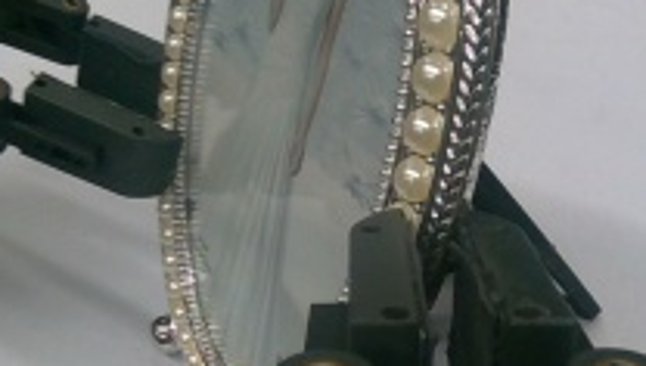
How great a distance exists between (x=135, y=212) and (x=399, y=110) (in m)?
0.192

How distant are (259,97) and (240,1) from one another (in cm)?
2.6

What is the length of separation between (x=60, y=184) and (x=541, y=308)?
10.29 inches

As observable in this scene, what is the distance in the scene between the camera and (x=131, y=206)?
0.280m

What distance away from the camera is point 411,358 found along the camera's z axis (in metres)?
0.074

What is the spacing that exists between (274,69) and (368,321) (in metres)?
0.106

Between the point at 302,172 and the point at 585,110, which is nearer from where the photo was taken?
the point at 302,172

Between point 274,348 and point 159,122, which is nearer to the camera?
point 274,348

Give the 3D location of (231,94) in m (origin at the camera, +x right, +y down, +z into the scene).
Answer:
(-0.024, -0.024, 0.186)

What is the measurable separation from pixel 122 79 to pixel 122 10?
232 millimetres

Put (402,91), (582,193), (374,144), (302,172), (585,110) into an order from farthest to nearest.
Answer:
1. (585,110)
2. (582,193)
3. (302,172)
4. (374,144)
5. (402,91)

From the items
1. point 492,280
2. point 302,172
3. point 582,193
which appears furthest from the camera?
point 582,193

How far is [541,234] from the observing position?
0.772ft

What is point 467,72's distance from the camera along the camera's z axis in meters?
0.097

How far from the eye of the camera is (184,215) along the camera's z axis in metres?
0.204

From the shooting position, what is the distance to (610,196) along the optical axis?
0.815 ft

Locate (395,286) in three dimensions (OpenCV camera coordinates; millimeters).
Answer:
(9, 13, 81)

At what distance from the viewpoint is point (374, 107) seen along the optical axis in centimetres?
12.6

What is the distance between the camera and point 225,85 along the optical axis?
188 mm

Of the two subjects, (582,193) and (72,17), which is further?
(582,193)

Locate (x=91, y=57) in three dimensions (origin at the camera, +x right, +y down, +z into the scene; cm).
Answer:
(-7.1, -3.9, 21.8)

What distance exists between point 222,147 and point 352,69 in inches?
2.60

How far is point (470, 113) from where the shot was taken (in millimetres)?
98
